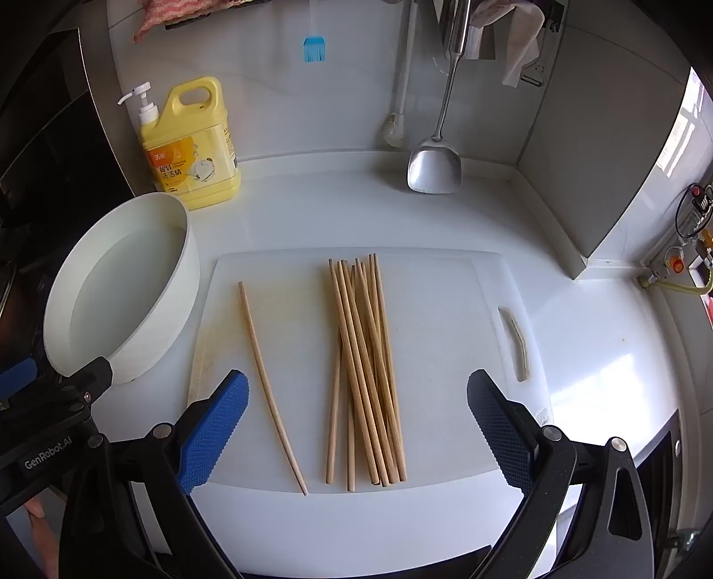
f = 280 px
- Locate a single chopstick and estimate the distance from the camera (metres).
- 265,383, 0.24 meters
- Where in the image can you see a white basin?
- 178,285
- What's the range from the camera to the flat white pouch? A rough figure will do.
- No flat white pouch in this image.
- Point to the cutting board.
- 446,356
